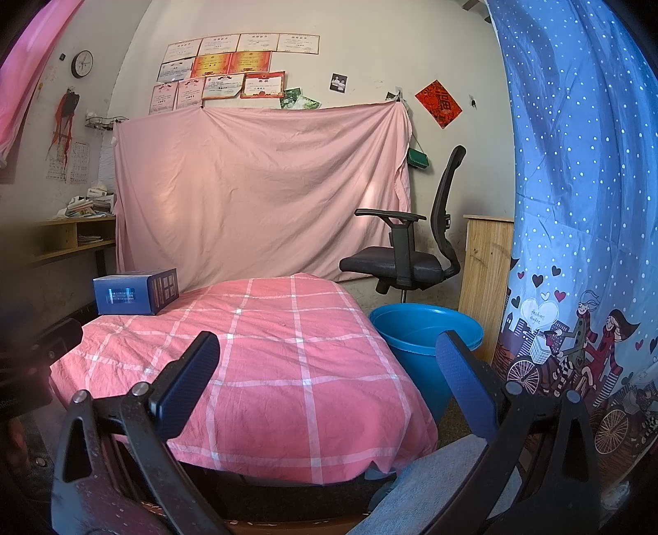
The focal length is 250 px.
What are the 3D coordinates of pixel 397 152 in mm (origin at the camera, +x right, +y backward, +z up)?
(433, -1375, 662)

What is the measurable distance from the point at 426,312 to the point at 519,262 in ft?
0.890

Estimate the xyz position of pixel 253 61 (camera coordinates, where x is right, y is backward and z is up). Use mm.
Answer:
(-463, -1196, 1296)

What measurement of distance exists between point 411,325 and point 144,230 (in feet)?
4.788

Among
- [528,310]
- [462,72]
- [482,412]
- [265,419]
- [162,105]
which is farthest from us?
[462,72]

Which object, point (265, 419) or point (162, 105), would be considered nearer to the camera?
point (265, 419)

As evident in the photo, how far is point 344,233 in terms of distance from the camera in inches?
57.07

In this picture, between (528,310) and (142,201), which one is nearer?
(528,310)

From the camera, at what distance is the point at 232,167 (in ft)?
4.248

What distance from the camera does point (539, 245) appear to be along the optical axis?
0.386m

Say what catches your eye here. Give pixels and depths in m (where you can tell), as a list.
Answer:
- blue plastic bucket (424,350): 0.386 m
- black office chair (411,247)
- pink checked cloth (267,350): 0.318 m
- blue cardboard box (136,291): 0.364 m
- blue patterned curtain (576,206)
- wooden cabinet (485,280): 0.783 m

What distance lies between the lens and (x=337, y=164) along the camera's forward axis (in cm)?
138.7

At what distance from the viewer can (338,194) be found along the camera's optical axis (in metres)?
1.418

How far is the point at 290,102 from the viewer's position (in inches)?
51.05

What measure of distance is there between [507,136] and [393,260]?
5.968 feet

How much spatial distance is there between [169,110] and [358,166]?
4.159 feet

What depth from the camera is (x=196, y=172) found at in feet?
4.105

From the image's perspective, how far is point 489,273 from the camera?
2.514 ft
